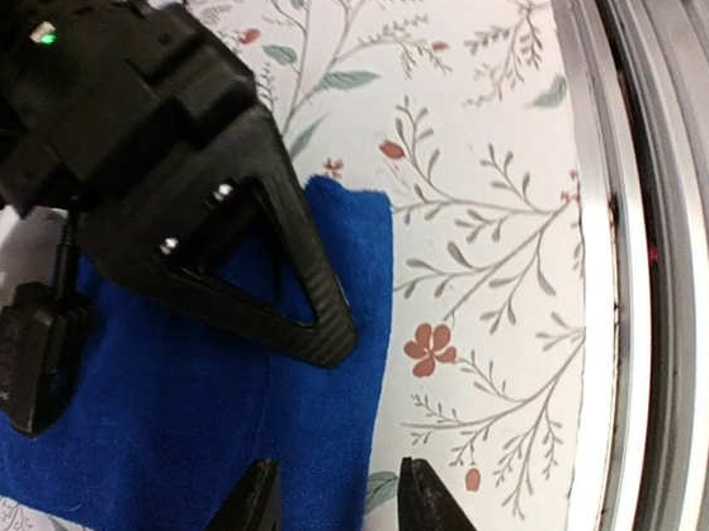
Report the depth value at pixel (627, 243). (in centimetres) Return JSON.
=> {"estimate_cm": 15.3}
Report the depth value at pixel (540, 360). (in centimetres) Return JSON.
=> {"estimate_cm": 14.0}
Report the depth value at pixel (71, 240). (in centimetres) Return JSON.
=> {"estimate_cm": 12.2}
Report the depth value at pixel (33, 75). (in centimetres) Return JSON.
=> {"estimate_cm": 9.3}
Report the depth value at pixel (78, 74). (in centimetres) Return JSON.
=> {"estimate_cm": 9.3}
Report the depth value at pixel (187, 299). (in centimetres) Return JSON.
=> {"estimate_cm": 11.5}
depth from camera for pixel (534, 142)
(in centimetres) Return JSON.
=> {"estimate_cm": 16.1}
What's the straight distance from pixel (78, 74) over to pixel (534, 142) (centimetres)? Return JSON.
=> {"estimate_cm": 16.3}
